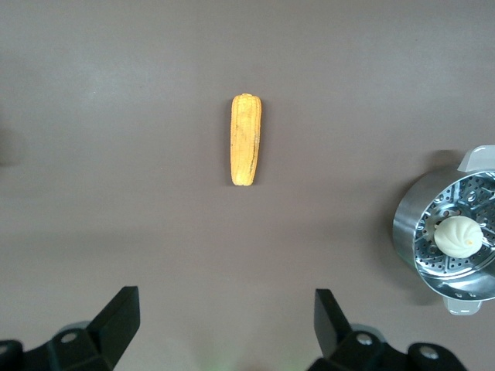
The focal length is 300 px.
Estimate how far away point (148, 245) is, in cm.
58.7
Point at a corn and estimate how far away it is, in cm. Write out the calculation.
Location: (246, 104)
Edges: (243, 185), (246, 94)
Span in pixels = sqrt((246 - 243)^2 + (185 - 94)^2) = 91 px
Real span ≈ 15.4 cm
Distance = focal length * real span / span in pixels = 300 * 15.4 / 91 = 50.8 cm
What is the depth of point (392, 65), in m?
0.52
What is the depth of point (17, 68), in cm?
51.1
